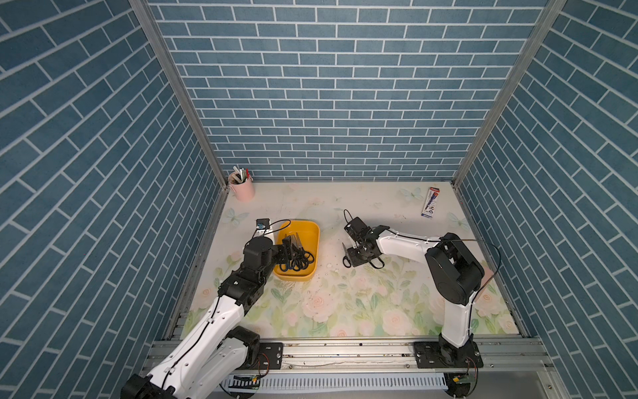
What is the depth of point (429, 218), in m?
1.10
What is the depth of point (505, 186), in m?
0.93
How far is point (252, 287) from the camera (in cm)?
56.2
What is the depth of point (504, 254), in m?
0.94
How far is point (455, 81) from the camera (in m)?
0.89
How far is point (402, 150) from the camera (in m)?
1.12
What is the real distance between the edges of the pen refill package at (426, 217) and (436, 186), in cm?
19.1
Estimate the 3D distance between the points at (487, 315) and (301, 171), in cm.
95.5
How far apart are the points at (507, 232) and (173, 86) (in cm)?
132.9
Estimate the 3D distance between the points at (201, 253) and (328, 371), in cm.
67.9
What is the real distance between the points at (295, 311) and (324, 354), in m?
0.16
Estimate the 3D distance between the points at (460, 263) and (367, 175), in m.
0.76
